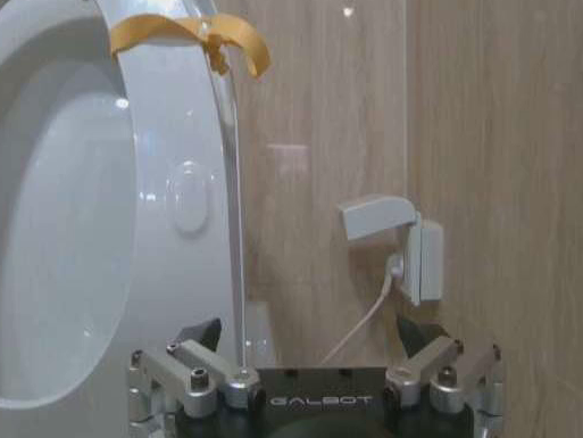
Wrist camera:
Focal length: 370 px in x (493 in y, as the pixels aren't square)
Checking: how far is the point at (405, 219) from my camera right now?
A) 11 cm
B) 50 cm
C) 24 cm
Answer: B
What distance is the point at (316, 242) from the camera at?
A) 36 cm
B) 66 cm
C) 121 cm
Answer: B
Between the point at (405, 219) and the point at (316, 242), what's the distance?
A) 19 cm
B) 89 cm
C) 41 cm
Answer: A
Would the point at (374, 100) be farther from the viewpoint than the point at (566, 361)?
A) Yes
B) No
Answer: A
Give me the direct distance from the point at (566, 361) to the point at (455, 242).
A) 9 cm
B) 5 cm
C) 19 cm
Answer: C
